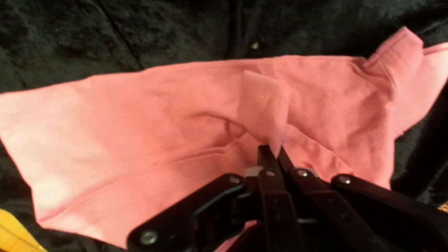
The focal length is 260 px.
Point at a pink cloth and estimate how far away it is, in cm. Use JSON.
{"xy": [105, 139], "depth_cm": 18.6}
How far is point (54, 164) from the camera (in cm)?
18.5
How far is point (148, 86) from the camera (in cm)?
18.2
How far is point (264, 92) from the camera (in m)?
0.17
